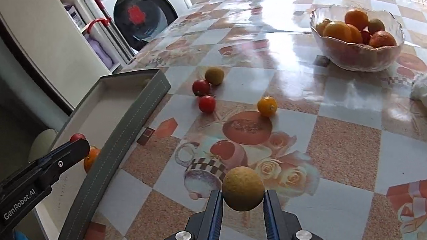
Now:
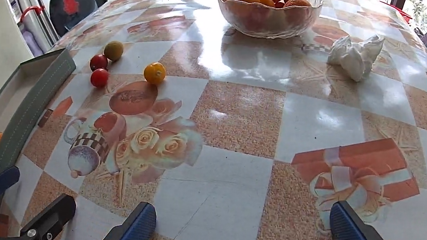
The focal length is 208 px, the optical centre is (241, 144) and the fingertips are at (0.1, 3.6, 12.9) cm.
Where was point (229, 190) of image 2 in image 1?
[340, 216]
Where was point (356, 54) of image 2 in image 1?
out of view
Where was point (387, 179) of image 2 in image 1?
out of view
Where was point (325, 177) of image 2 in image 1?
[408, 206]
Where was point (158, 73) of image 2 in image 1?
[272, 108]
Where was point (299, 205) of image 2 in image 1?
[389, 228]
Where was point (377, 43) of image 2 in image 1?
out of view
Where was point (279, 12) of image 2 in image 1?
[373, 52]
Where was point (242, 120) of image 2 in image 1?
[349, 157]
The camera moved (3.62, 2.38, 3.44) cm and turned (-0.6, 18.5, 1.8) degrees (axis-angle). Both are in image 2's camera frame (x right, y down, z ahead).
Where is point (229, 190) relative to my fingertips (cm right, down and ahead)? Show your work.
Match in image 1: (340, 216)
Lens distortion: too large to triangulate
Depth by eye ≈ 12.0 cm
Right of the camera = (x − centre x) × depth / focal length = (229 − 241) × 12.0 / 208 = -0.7 cm
Down from the camera = (y − centre y) × depth / focal length = (190 − 144) × 12.0 / 208 = 2.7 cm
Offset = (right, down, depth) − fingertips = (-0.7, 2.7, 12.0) − (0.1, 3.6, 12.9) = (-0.8, -0.9, -0.9) cm
Between the fingers? maybe
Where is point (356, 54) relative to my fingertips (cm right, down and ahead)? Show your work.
Match in image 1: out of view, so can't triangulate
Depth by eye ≈ 13.9 cm
Right of the camera ≈ 9.4 cm
Down from the camera ≈ -7.4 cm
Offset = (right, down, depth) − fingertips = (9.4, -7.4, 13.9) − (0.1, 3.6, 12.9) = (9.3, -11.0, 1.0) cm
Between the fingers? no
